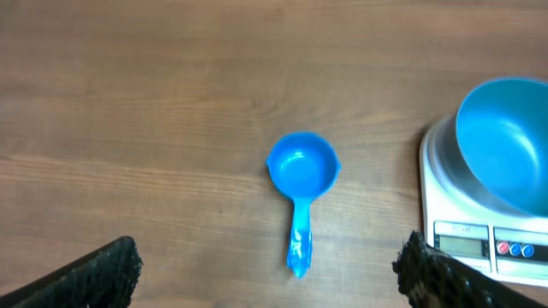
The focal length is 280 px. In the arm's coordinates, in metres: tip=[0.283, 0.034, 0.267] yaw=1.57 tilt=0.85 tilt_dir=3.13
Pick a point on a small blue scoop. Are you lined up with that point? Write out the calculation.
Small blue scoop: pixel (303, 163)
Going straight down, the gripper lands at: (271, 266)
Gap right in the picture ≈ 0.044 m
Gap up in the picture ≈ 0.135 m
Picture right, in the arm's axes = (cos(yaw), sin(yaw)) = (cos(1.57), sin(1.57)) = (0.001, 1.000)
Picture up, in the arm's axes = (-sin(yaw), cos(yaw)) = (-1.000, 0.001)
Move = gap right · picture right + gap up · picture up = 0.044 · (0.001, 1.000) + 0.135 · (-1.000, 0.001) = (-0.135, 0.044) m
New position = tip + move = (0.283, 0.034) + (-0.135, 0.044) = (0.148, 0.078) m
Distance to move = √((-0.135)² + 0.044²) = 0.142 m
Lined up (within 0.02 m)? 0.142 ≥ 0.02, so no
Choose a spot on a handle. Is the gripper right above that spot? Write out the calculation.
Handle: pixel (300, 251)
Going straight down, the gripper lands at: (271, 266)
Gap right in the picture ≈ 0.032 m
Gap up in the picture ≈ 0.014 m
Picture right, in the arm's axes = (cos(yaw), sin(yaw)) = (cos(1.57), sin(1.57)) = (0.001, 1.000)
Picture up, in the arm's axes = (-sin(yaw), cos(yaw)) = (-1.000, 0.001)
Move = gap right · picture right + gap up · picture up = 0.032 · (0.001, 1.000) + 0.014 · (-1.000, 0.001) = (-0.014, 0.032) m
New position = tip + move = (0.283, 0.034) + (-0.014, 0.032) = (0.269, 0.066) m
Distance to move = √((-0.014)² + 0.032²) = 0.035 m
Lined up (within 0.02 m)? 0.035 ≥ 0.02, so no
